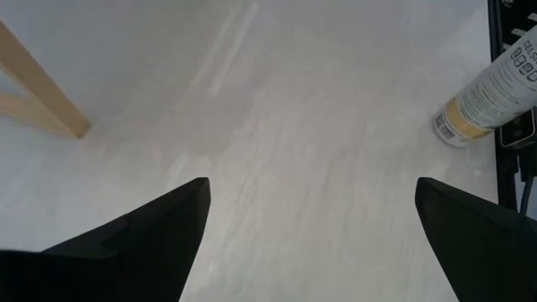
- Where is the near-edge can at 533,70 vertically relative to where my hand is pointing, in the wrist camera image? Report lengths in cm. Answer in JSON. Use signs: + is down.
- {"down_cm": -2.2}
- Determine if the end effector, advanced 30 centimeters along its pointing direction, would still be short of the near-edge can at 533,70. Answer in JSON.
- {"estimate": false}
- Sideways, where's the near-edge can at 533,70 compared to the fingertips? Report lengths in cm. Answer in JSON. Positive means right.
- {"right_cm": 20.3}
